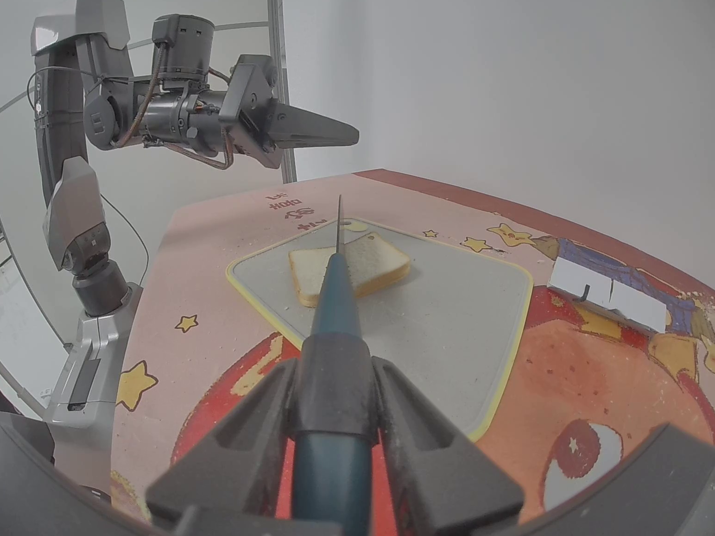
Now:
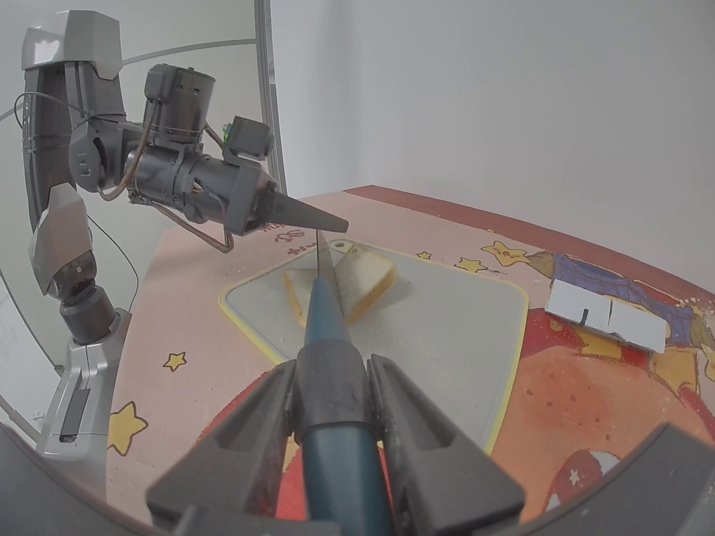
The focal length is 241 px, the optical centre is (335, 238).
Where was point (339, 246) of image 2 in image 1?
[347, 224]
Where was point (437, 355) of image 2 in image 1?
[440, 322]
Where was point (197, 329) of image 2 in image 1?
[209, 295]
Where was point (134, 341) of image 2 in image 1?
[147, 307]
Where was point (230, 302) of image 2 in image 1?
[241, 271]
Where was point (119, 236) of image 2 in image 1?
[131, 214]
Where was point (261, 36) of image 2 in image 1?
[273, 19]
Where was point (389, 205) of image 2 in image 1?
[397, 188]
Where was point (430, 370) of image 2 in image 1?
[433, 335]
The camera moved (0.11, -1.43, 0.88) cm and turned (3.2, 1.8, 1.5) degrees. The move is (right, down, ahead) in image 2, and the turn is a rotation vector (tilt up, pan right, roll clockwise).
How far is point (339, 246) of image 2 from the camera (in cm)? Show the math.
In image 1: (347, 224)
Lens distortion: small
With the camera's turn undone = (347, 224) rotated by (-3.2, -1.8, -1.5) degrees = (339, 237)
Shift in y = 237 - 246 = -9 px, too small to triangulate
Estimated depth ≈ 33.1 cm
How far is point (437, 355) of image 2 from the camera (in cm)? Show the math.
In image 1: (440, 322)
Lens distortion: too large to triangulate
Estimated depth ≈ 15.0 cm
